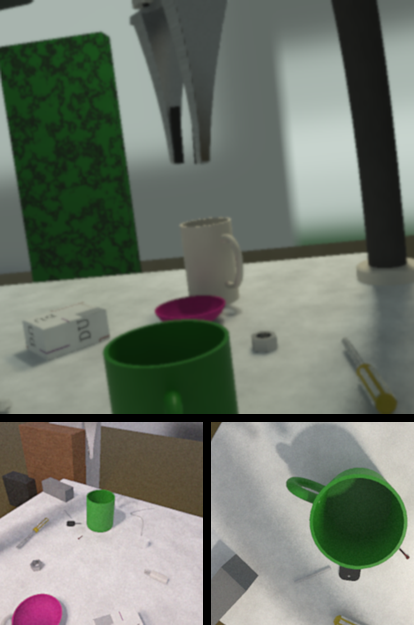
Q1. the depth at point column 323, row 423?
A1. 29.9 centimetres

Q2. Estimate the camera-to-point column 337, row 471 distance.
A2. 31.1 centimetres

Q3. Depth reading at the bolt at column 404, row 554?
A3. 31.8 centimetres

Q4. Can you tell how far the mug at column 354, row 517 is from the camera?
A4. 31.7 centimetres

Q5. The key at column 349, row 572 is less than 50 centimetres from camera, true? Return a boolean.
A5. true

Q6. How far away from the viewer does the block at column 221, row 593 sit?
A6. 33.1 centimetres

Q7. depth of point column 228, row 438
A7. 32.4 centimetres

